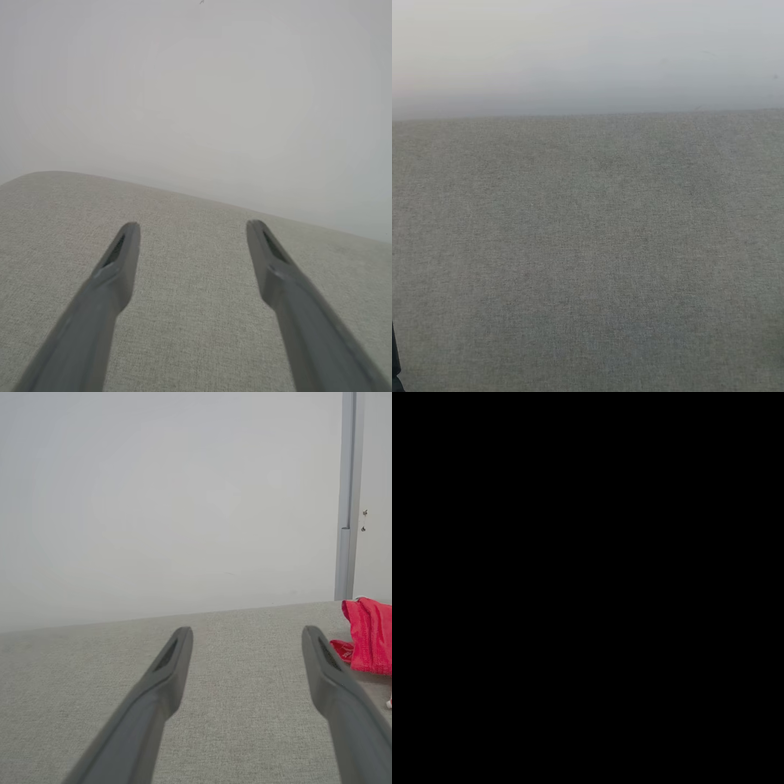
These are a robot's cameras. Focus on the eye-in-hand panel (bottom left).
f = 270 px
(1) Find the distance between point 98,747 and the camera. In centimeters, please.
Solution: It's about 6.5 cm away.
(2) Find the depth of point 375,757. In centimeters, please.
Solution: Point 375,757 sits about 5.1 cm away.
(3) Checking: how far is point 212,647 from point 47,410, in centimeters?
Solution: Roughly 55.4 cm in a straight line.
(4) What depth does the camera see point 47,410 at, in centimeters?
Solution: About 55.1 cm.
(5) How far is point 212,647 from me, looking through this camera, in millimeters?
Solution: 366 mm or so.
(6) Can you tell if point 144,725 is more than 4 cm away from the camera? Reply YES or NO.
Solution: YES
